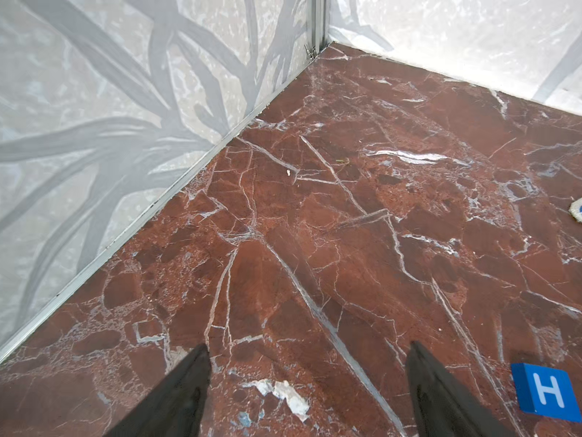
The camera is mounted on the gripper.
How far is the marble tabletop @ (333, 190) away from the spot at pixel (331, 123)?
Answer: 10.9 centimeters
How far is the spot at pixel (43, 145) away from the spot at pixel (359, 199)?
Answer: 31.4 centimeters
How far is the spot at pixel (529, 31) away from the spot at pixel (342, 127)?
Answer: 29.0 centimeters
How far is the spot at pixel (223, 265) away from the spot at pixel (123, 176)?
Answer: 17.6 centimeters
How far away from the viewer does the marble tabletop @ (333, 190) sit?
Answer: 28.7 centimeters.
From where the camera stands, is the spot at pixel (342, 127) or the spot at pixel (359, 199) closer?
Answer: The spot at pixel (359, 199) is the nearer one.
What's farther from the viewpoint: the spot at pixel (43, 145) or the spot at pixel (529, 31)?
Answer: The spot at pixel (529, 31) is farther.
How far back from the lens is the spot at pixel (123, 176)?
Answer: Somewhere near 31.1 centimeters.
